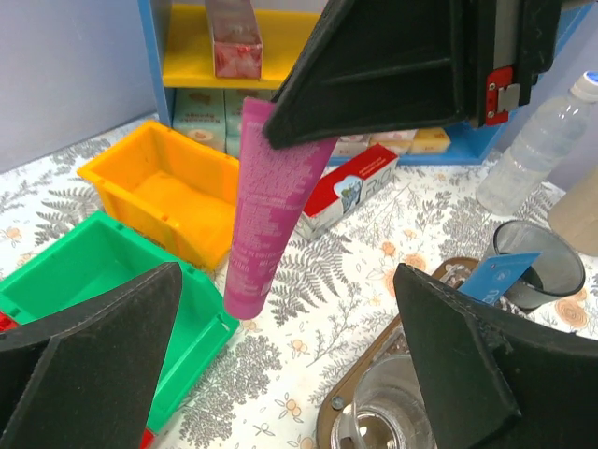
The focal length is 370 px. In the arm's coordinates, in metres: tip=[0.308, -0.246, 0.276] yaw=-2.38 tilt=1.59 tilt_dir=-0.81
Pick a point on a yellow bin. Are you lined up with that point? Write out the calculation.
Yellow bin: at (164, 184)
Going straight down, the gripper lands at: (254, 423)
Error right in the picture ≈ -0.144 m
Error up in the picture ≈ 0.289 m
Picture right, in the arm's axes = (cos(yaw), sin(yaw)) = (cos(-2.38), sin(-2.38)) = (-0.724, -0.690)
Picture up, in the arm's axes = (-sin(yaw), cos(yaw)) = (0.690, -0.724)
Move = error right × picture right + error up × picture up = -0.144 × (-0.724, -0.690) + 0.289 × (0.690, -0.724) = (0.304, -0.110) m
New position = tip + move = (0.308, -0.246) + (0.304, -0.110) = (0.612, -0.356) m
Distance to move = √(0.304² + (-0.110)²) = 0.323 m
Lined up (within 0.02 m)? 0.323 ≥ 0.02, so no
